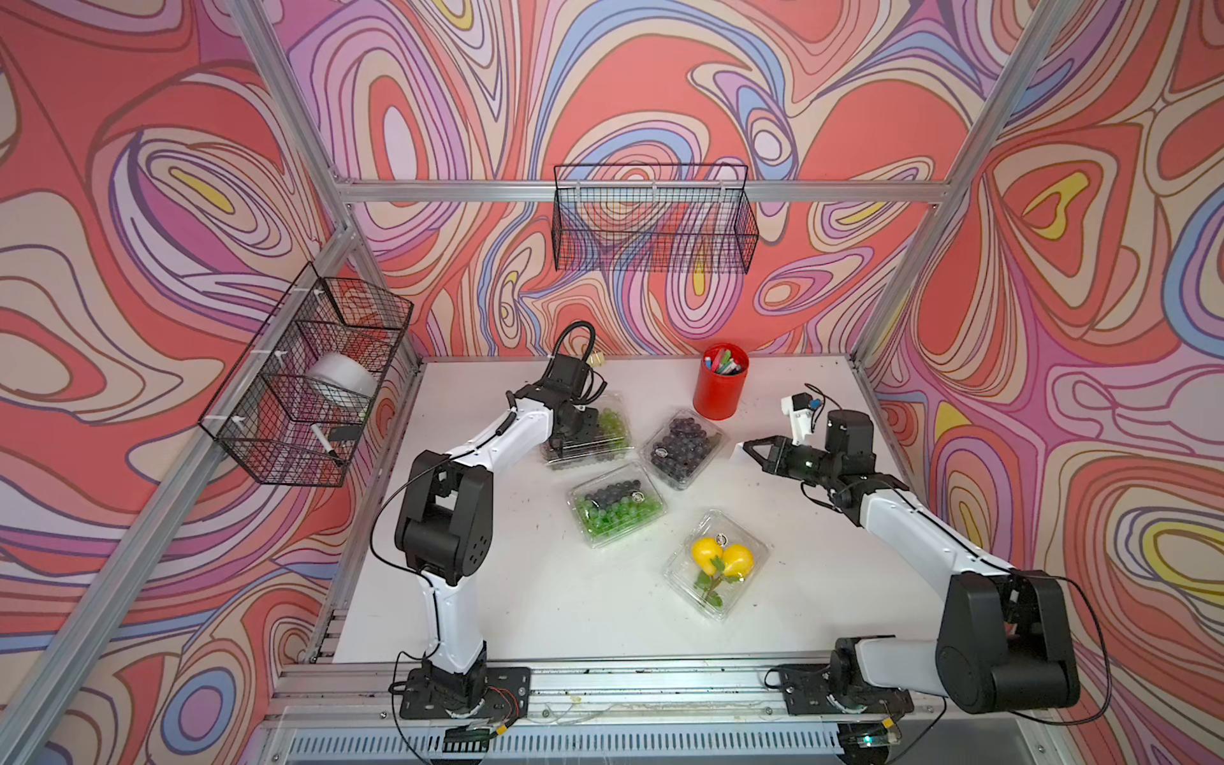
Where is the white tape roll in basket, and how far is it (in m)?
(345, 372), 0.754 m
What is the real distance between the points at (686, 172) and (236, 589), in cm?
103.1
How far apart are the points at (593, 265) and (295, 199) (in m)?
0.57
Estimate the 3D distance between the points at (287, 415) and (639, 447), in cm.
62.9
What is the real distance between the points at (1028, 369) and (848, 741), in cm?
65.5
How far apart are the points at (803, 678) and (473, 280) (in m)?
1.02
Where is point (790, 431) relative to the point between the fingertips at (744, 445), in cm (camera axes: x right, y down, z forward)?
5.6, -3.0, -8.2
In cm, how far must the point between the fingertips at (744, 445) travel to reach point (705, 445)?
13.4
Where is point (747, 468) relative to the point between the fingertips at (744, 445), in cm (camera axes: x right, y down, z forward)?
4.9, 6.4, 15.5
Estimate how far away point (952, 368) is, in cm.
91.7
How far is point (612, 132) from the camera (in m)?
0.85
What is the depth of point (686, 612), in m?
0.83
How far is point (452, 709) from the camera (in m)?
0.68
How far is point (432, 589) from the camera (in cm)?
55.0
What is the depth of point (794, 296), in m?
1.13
